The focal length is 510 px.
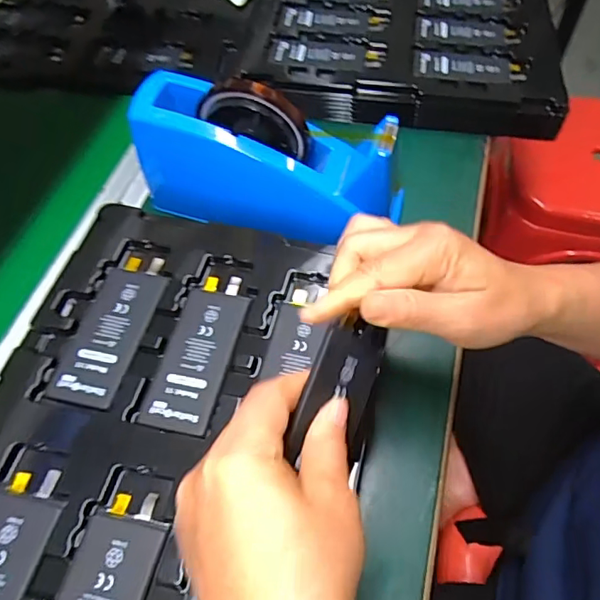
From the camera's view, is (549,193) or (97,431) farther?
(549,193)

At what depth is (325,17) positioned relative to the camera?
54.5 centimetres

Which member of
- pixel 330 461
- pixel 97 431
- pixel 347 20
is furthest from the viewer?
pixel 347 20

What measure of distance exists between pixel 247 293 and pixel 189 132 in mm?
129

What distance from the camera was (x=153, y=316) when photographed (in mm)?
359

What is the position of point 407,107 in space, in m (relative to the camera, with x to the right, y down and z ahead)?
(0.106, -0.190, 0.488)

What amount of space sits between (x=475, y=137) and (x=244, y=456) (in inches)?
16.45

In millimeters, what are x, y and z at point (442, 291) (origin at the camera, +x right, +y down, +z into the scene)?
(77, -5, 268)

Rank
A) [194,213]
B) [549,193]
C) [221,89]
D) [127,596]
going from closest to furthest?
1. [127,596]
2. [221,89]
3. [194,213]
4. [549,193]

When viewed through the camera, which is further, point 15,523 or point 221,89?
point 221,89

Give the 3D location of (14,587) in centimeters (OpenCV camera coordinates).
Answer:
(-14.4, 14.6, 28.6)

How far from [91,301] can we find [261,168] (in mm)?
154

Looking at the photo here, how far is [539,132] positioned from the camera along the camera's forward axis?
1.571 feet

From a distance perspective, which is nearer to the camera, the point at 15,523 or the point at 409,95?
the point at 15,523

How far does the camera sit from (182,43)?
1.907 feet

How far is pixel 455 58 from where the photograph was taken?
0.50 metres

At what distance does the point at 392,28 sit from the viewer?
1.733 ft

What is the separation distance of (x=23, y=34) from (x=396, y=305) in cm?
58.9

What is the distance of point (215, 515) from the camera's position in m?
0.19

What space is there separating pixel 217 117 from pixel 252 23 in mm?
226

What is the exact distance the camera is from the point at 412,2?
54.9 cm

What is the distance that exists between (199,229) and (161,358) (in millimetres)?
101

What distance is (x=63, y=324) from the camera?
35.7 centimetres
